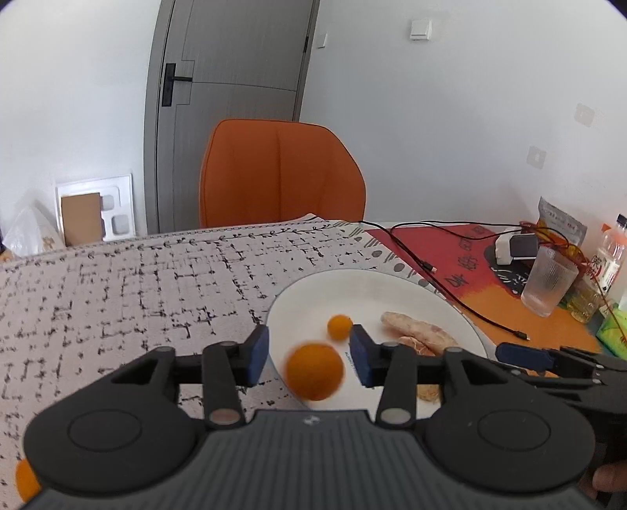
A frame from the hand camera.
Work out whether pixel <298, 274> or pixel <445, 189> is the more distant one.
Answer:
Pixel <445, 189>
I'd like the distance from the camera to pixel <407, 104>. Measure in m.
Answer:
Around 0.94 metres
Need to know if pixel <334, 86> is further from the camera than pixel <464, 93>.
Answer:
Yes
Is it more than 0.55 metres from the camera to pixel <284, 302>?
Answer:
No
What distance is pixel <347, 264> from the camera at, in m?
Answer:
Around 0.41 metres
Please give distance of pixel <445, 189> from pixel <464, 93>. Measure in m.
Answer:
Around 0.34 metres
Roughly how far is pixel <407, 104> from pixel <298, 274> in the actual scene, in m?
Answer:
Around 0.92 metres
